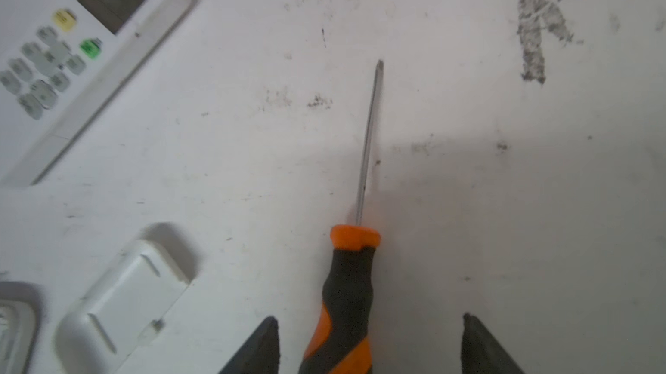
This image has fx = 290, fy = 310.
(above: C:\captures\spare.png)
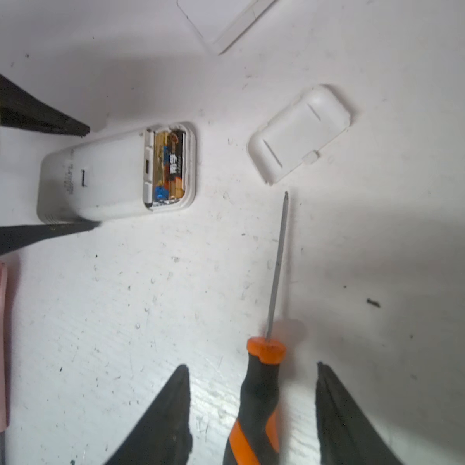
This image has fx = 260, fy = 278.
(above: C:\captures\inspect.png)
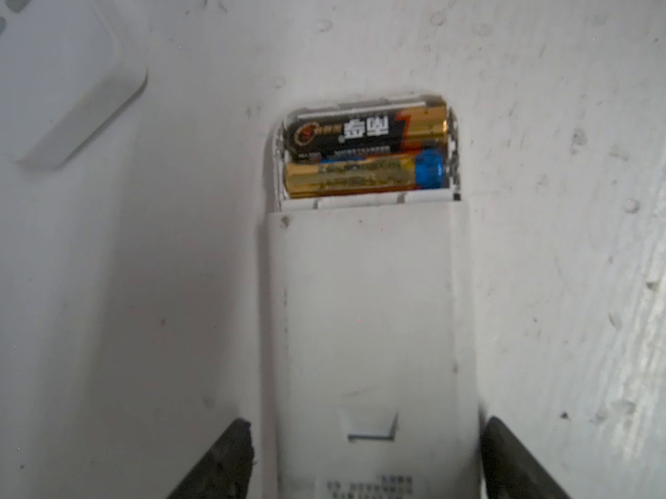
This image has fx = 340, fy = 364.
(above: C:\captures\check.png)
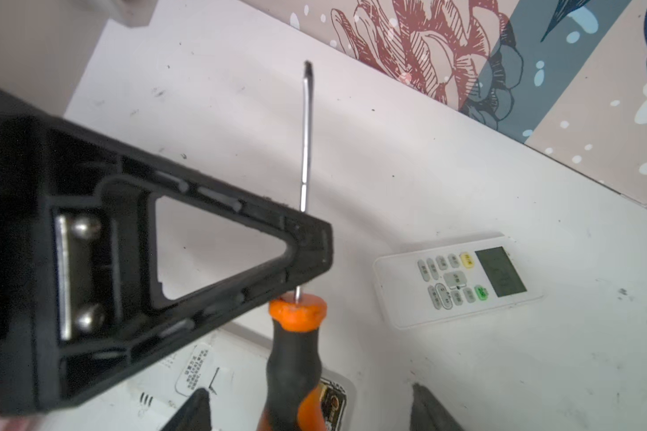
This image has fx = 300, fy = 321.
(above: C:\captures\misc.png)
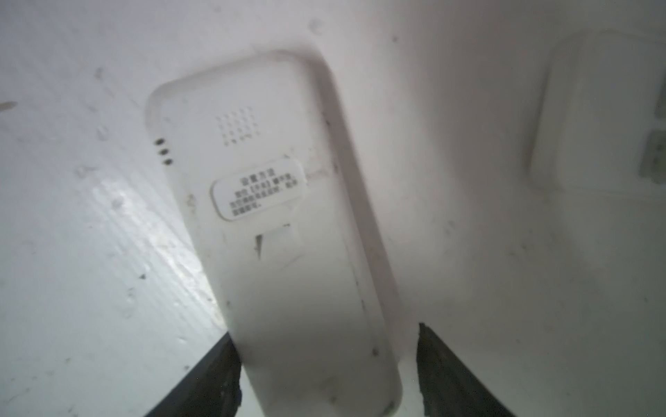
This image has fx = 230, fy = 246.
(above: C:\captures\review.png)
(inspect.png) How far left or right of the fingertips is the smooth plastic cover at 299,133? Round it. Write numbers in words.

three centimetres to the right

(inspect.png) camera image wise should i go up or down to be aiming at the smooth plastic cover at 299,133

up

